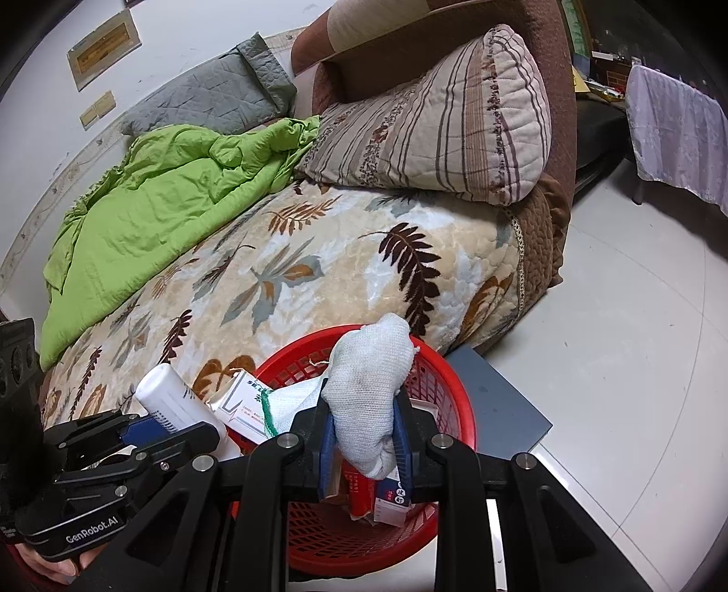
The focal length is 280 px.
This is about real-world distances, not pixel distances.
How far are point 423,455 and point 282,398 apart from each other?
0.089 metres

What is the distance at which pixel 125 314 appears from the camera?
0.527 meters

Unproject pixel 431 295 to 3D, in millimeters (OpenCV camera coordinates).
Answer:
(81, -21, 307)

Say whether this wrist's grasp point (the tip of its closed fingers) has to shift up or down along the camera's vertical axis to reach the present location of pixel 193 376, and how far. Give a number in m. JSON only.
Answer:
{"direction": "down", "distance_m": 0.038}

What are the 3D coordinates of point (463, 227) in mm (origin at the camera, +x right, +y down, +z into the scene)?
(132, -110, 325)

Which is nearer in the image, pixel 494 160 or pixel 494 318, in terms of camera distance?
pixel 494 160

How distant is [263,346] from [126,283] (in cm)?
63.4

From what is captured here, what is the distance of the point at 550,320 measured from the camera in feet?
2.116

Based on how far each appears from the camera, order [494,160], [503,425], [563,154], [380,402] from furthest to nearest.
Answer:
[563,154] → [503,425] → [494,160] → [380,402]

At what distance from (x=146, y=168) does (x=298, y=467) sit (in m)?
1.056

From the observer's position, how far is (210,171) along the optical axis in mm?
668

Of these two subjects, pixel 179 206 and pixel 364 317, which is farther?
pixel 179 206

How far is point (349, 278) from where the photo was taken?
32.0 centimetres

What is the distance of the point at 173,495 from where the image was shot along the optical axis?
1.88 inches

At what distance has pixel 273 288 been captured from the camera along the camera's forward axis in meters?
0.353

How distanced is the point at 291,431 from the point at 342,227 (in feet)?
1.198

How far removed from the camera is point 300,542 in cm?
16.7

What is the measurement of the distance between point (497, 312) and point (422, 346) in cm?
24.3

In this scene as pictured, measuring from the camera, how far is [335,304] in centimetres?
30.4

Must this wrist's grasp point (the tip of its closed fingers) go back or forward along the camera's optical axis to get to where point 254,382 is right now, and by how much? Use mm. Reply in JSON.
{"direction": "forward", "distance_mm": 70}

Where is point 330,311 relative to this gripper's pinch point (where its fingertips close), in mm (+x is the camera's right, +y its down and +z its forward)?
(-32, -40, 171)

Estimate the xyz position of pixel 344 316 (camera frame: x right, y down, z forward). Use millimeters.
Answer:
(-16, 2, 293)

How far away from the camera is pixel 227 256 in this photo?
1.634ft

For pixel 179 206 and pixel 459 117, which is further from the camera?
pixel 179 206

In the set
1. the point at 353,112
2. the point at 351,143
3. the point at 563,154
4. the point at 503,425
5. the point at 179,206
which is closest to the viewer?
the point at 503,425

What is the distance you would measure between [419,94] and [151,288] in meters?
0.730

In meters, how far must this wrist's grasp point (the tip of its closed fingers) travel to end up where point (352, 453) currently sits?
0.035
